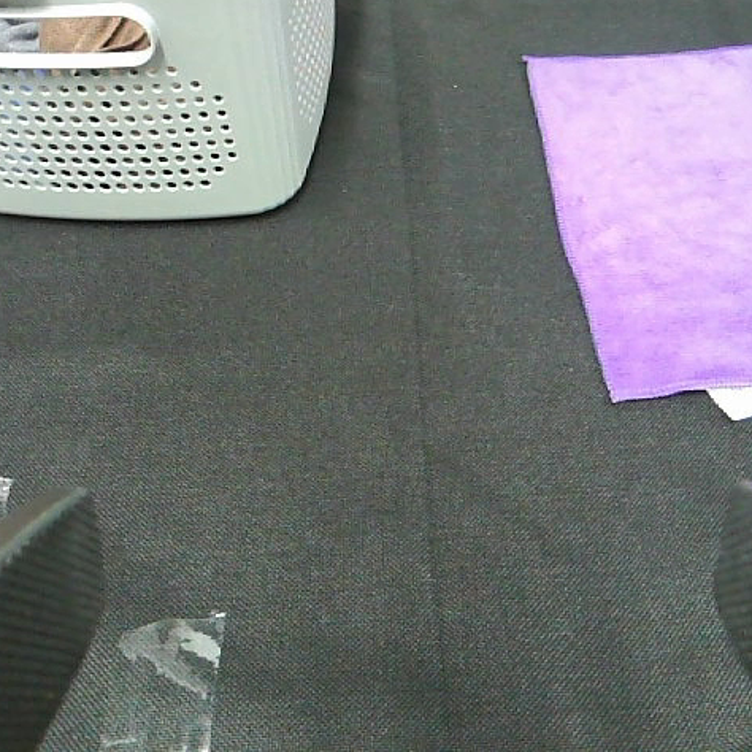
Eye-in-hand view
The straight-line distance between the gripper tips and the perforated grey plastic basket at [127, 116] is 40.4 cm.
